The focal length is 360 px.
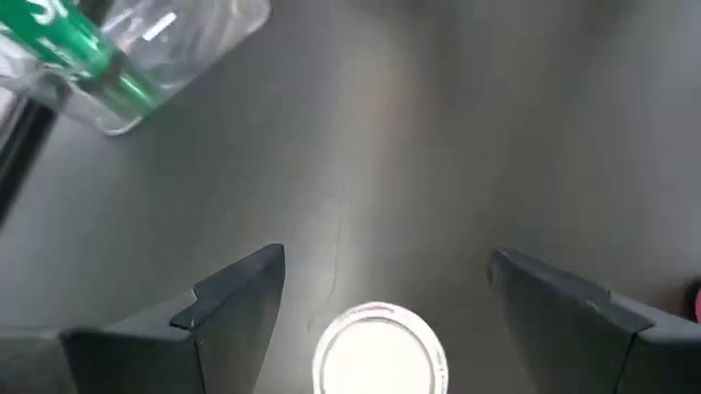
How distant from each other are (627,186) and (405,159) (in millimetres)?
184

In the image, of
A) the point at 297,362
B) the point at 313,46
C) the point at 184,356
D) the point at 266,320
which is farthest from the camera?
the point at 313,46

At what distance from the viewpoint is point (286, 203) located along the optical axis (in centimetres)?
32.1

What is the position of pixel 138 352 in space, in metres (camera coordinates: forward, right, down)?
(0.046, -0.028, 0.020)

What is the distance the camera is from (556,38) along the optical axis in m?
0.34

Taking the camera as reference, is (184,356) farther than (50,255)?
No

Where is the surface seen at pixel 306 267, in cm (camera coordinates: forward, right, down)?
(30.0, -4.1, 5.7)

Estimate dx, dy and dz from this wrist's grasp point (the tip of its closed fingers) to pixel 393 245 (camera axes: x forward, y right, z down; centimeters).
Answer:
(18.8, 2.3, 1.9)

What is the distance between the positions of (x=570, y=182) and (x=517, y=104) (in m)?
0.09

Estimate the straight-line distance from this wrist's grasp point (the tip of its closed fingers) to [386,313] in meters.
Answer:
0.06

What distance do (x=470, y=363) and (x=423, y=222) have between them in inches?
4.47

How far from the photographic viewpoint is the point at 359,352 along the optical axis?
16.0 cm

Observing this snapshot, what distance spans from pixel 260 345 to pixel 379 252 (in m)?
0.21

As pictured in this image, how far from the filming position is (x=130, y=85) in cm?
37.1

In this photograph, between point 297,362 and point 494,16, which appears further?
point 494,16

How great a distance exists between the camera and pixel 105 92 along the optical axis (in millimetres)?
365

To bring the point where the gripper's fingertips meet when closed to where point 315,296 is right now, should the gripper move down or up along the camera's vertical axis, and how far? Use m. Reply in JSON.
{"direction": "down", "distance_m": 0.060}

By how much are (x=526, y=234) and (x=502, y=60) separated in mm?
173

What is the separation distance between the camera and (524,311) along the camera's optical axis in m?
0.09

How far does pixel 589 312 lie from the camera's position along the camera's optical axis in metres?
0.07

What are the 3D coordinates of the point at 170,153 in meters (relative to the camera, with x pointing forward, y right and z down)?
(0.353, -0.184, -0.047)

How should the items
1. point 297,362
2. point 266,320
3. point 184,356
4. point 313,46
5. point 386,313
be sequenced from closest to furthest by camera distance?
1. point 184,356
2. point 266,320
3. point 386,313
4. point 297,362
5. point 313,46

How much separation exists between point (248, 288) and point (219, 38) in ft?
1.28

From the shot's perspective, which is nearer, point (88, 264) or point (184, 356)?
point (184, 356)

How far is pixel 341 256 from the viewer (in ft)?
0.98

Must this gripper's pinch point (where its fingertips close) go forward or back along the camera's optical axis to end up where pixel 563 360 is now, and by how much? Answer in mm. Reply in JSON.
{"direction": "back", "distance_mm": 37}

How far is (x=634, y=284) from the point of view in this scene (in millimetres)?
267
